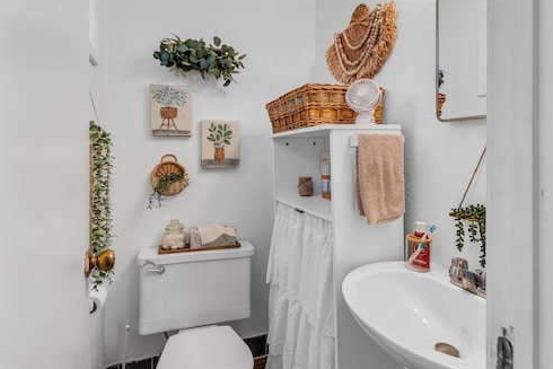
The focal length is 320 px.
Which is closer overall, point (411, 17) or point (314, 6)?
point (411, 17)

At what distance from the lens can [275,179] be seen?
1.73 m

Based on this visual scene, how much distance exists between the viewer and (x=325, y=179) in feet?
5.17

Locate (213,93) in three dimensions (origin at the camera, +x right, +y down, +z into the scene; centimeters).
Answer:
(-36, -52, 183)

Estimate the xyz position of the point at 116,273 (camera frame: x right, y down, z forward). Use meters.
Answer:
(-0.84, 0.46, 1.73)

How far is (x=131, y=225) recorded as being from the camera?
1.73 metres

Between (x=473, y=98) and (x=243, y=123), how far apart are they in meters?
1.22

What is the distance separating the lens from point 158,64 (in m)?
1.73

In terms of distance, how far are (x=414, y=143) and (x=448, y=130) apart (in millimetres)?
161

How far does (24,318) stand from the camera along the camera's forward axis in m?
0.35

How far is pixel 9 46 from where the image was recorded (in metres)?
0.30

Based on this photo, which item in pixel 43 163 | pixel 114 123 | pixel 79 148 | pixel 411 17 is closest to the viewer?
pixel 43 163

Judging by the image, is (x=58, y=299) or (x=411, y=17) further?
(x=411, y=17)

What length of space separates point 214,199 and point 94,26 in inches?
40.1

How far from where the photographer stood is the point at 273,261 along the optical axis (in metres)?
1.67

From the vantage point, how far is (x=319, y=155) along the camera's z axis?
1.77 m

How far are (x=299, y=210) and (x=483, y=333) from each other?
778 millimetres

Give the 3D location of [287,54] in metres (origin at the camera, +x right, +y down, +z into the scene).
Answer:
(0.07, -0.80, 1.97)

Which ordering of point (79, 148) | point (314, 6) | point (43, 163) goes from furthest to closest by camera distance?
point (314, 6)
point (79, 148)
point (43, 163)

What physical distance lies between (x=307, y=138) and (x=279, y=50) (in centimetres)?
65

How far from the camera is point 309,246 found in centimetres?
135

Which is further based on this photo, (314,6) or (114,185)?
(314,6)

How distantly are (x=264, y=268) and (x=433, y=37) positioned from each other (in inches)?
58.2
